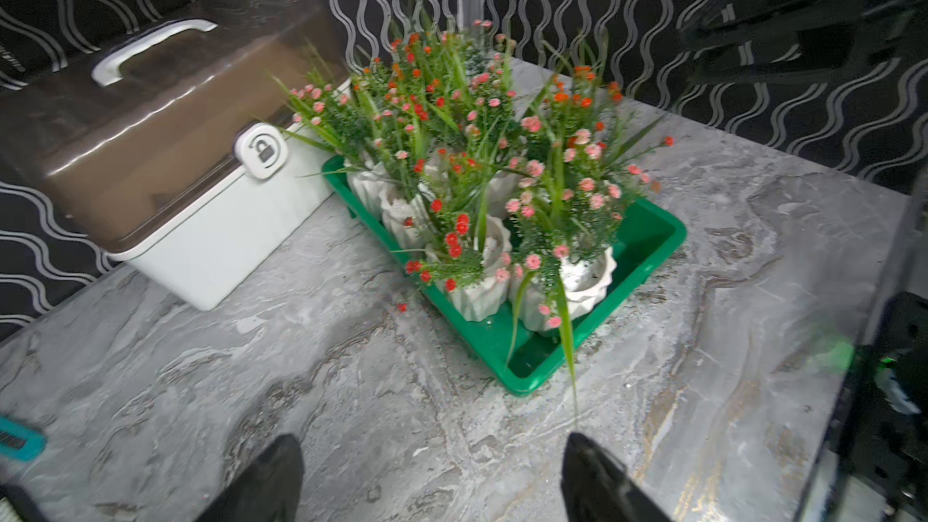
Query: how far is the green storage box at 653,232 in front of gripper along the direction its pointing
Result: ~28.7 cm
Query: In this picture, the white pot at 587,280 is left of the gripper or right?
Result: Right
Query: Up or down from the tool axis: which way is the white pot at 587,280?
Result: Down
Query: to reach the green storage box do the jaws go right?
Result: Yes
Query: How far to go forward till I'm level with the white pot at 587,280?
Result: ~21.7 cm
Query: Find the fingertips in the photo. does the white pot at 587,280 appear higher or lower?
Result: Higher
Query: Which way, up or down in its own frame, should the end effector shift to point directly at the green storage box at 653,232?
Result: Down
